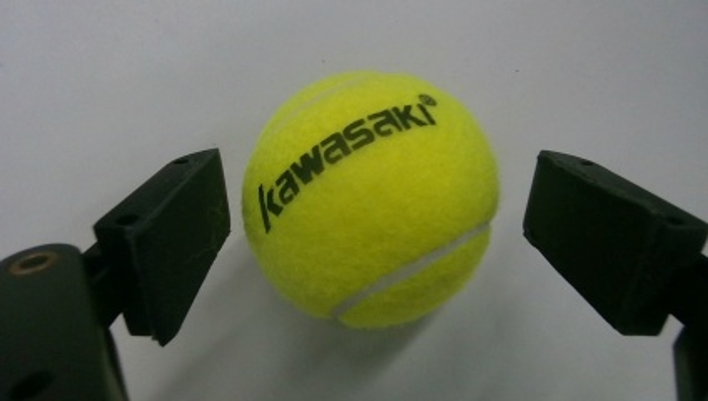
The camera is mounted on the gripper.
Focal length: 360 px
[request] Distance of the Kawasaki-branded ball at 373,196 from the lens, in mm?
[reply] 69 millimeters
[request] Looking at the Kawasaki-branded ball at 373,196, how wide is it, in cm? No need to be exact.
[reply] 6 centimeters
